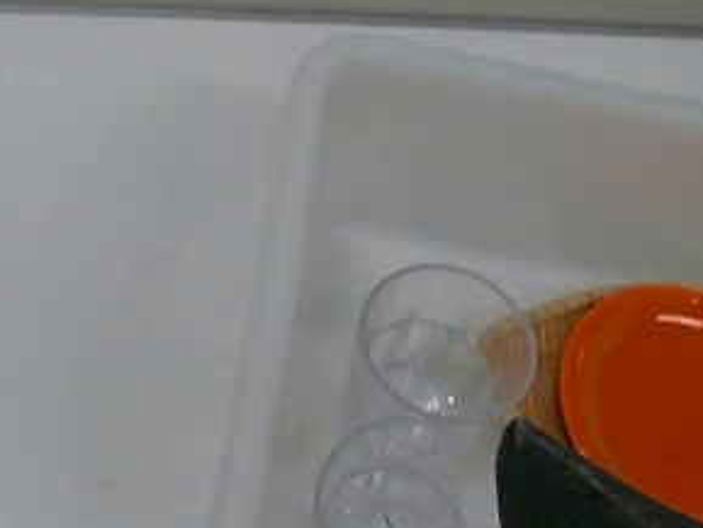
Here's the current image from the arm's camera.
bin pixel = (315, 173)
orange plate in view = yes
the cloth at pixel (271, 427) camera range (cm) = no cloth visible
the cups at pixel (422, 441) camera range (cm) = 50.9
